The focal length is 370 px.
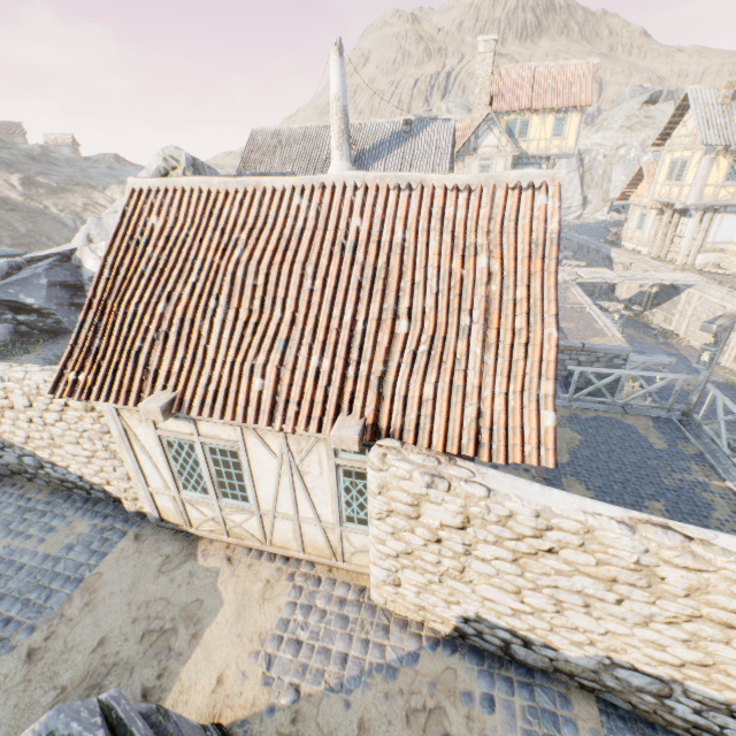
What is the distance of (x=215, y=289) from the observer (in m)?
6.11

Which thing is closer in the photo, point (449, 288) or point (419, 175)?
point (449, 288)

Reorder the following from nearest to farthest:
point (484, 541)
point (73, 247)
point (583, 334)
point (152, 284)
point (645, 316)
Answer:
point (484, 541), point (152, 284), point (583, 334), point (73, 247), point (645, 316)

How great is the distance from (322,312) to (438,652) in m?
5.23

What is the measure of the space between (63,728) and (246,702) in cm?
286

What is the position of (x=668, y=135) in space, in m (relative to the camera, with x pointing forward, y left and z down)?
(23.62, -19.31, -14.95)

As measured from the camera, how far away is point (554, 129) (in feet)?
90.8

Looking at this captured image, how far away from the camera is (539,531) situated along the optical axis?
156 inches

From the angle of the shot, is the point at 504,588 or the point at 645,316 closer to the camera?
the point at 504,588

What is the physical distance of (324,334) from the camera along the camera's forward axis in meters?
5.44

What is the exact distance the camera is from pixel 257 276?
602 cm

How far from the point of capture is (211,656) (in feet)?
17.4

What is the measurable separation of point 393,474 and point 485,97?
34.8 meters

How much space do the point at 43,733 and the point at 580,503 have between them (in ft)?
16.1

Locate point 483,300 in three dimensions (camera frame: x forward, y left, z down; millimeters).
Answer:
(5129, -1611, -938)

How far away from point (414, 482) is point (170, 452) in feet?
13.9

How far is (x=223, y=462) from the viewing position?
19.5 feet

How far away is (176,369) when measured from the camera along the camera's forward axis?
5742mm

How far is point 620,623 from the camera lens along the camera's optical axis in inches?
162

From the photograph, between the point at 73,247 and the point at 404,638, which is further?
the point at 73,247

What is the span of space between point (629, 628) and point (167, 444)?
672 cm

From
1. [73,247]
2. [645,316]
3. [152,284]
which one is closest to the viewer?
[152,284]

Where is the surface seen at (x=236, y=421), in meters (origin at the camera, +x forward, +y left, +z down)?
(5.32, 1.90, 0.77)
